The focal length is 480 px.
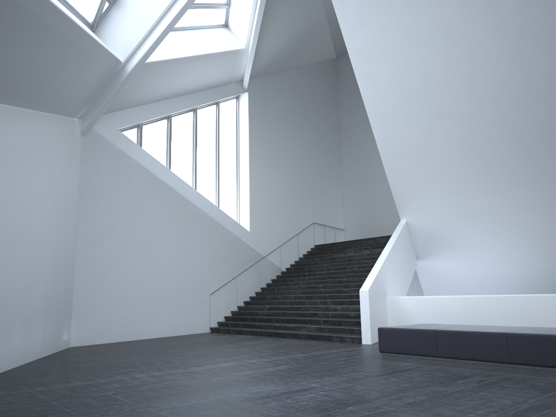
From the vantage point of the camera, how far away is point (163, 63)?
44.9ft

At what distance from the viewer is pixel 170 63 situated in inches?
551

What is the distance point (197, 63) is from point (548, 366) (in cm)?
1271

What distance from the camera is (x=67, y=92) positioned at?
1050 cm

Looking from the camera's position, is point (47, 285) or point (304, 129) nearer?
point (47, 285)

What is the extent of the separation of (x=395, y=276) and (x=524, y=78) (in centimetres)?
662

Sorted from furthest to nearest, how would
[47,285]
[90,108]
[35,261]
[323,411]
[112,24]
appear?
1. [90,108]
2. [112,24]
3. [47,285]
4. [35,261]
5. [323,411]

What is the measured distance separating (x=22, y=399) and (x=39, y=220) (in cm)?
486

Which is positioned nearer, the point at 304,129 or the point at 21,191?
the point at 21,191

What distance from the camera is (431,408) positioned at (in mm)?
4887

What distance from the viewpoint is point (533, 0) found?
355 inches

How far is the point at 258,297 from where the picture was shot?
18099 mm

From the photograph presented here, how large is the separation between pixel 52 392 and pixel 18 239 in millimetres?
3574

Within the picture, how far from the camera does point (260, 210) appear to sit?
19.8 m

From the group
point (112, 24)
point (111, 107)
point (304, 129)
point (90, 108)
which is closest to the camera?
point (112, 24)

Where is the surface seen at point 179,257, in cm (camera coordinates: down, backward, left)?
(158, -1568, 321)

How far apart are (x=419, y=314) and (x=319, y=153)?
1374cm

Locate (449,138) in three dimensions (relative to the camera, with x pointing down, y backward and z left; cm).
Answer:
(-187, -1291, -459)

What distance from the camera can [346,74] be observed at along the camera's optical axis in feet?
89.5

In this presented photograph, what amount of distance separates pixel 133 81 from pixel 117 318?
261 inches

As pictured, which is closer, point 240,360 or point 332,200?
point 240,360

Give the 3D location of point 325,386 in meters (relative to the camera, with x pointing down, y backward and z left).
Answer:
(2.28, -6.17, -0.61)

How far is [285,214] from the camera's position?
21.4 meters
